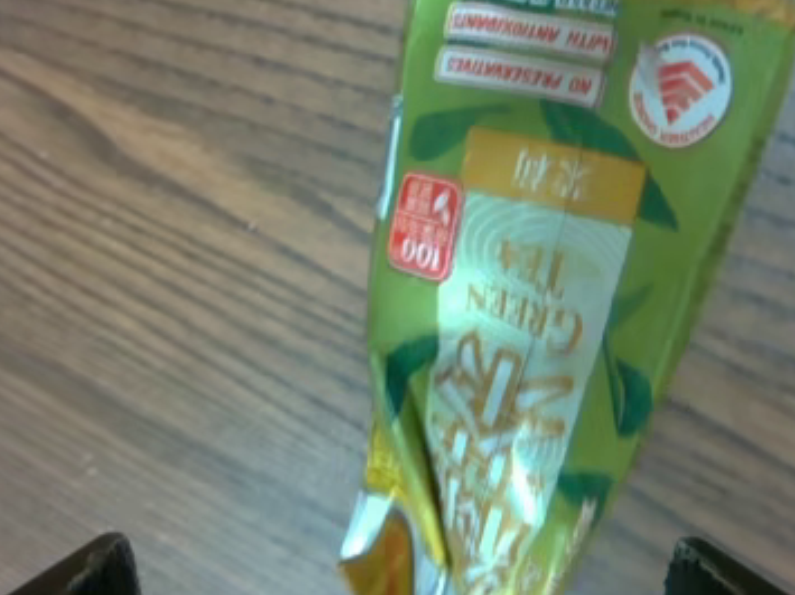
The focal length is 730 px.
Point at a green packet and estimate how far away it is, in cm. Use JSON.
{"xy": [594, 74], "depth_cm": 9.8}
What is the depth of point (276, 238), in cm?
16.6
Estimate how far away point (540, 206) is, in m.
0.10
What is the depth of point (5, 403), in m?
0.20
